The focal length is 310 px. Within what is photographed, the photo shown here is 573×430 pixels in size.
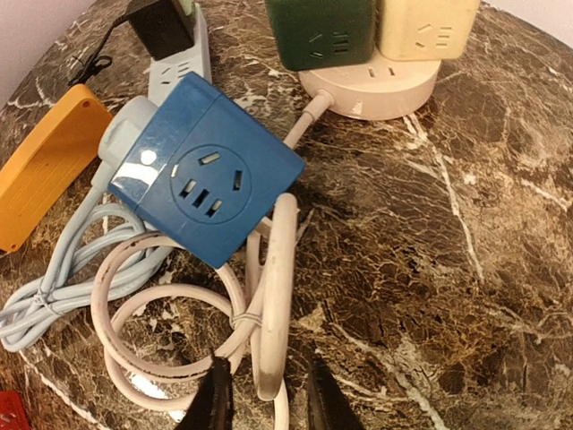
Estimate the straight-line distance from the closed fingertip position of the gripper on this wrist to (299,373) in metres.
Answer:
0.062

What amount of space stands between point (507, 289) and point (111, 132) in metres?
0.221

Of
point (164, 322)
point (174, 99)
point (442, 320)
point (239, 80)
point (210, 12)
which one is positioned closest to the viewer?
point (174, 99)

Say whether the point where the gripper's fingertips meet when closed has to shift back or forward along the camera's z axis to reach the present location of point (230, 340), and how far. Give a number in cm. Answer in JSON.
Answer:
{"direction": "forward", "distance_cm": 4.3}

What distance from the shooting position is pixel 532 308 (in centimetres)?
13.0

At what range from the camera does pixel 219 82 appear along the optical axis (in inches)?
8.70

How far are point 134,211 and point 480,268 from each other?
17.7 centimetres

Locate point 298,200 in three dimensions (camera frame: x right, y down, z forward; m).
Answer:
(0.012, -0.009, 0.178)

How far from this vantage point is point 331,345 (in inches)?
5.84

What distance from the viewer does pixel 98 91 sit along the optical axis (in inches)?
9.98

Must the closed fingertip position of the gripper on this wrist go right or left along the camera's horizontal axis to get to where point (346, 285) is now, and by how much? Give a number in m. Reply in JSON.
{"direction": "right", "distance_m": 0.036}

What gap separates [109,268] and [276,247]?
7.6 centimetres

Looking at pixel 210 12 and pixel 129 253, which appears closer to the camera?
pixel 129 253

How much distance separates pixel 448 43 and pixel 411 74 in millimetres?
32

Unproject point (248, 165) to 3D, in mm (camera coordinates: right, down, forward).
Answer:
(-11, -19, 114)

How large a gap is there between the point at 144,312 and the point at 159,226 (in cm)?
8.6

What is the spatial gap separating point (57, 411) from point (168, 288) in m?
0.152

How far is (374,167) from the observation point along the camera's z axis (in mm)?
176

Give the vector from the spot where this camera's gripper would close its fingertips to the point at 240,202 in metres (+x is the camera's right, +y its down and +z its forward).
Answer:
(-0.015, -0.057, 0.024)

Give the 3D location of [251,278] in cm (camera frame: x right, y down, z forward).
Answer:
(-1.5, 3.4, 16.5)

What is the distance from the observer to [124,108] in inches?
4.85

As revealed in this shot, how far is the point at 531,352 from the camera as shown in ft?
0.400

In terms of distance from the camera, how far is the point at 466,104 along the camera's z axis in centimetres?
17.8

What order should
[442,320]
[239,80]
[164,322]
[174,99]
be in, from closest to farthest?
1. [174,99]
2. [442,320]
3. [164,322]
4. [239,80]

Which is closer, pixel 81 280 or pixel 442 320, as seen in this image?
pixel 442 320

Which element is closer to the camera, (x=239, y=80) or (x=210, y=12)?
(x=239, y=80)

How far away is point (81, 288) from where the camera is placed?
15.0 cm
